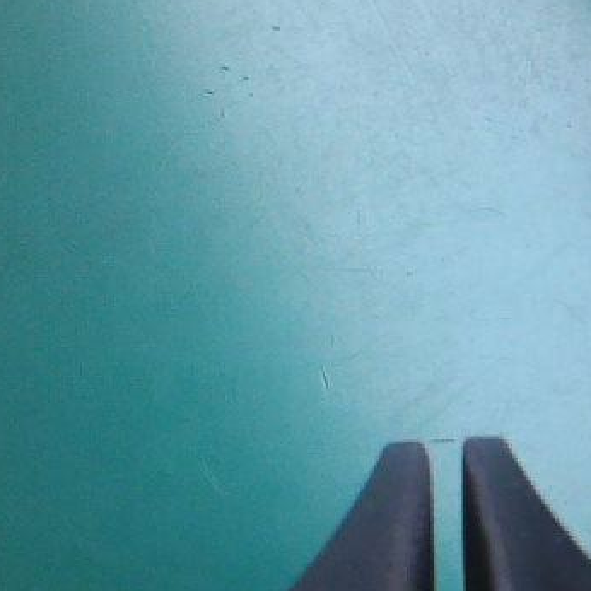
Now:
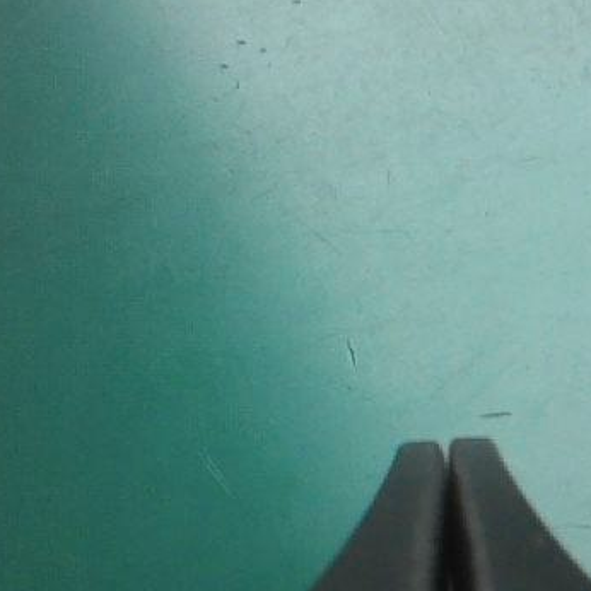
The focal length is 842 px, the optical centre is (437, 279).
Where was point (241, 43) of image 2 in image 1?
[225, 69]
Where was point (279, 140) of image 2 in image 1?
[261, 173]
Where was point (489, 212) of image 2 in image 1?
[444, 257]
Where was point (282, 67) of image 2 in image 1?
[263, 97]
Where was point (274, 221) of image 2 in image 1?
[257, 252]
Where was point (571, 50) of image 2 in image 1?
[524, 103]
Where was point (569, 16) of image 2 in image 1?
[524, 67]
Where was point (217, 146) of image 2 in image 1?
[205, 174]
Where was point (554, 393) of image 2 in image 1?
[489, 424]
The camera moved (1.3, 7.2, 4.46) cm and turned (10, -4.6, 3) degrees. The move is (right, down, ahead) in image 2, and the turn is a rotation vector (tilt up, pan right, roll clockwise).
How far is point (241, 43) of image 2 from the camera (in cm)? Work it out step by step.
Match in image 1: (225, 69)
Lens distortion: small
Corrected for the turn = (225, 69) rotated by (-10, 4.6, -3) degrees = (294, 231)
Disparity in y = 231 - 43 = 188 px
Pixels from centre = 231 - 279 = -48 px
Depth = (focal length * move down - pixels from centre * move ahead) / disparity = (842 * 7.2 - (-48) * 4.46) / 188 = (6062.4 - (-214.08)) / 188 = 6276.48 / 188 = 33.4 cm
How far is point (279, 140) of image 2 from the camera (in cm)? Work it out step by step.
Match in image 1: (261, 173)
Lens distortion: small
Corrected for the turn = (261, 173) rotated by (-10, 4.6, -3) degrees = (330, 328)
Disparity in y = 328 - 140 = 188 px
Pixels from centre = 328 - 279 = 49 px
Depth = (focal length * move down - pixels from centre * move ahead) / disparity = (842 * 7.2 - 49 * 4.46) / 188 = (6062.4 - 218.54) / 188 = 5843.86 / 188 = 31.1 cm
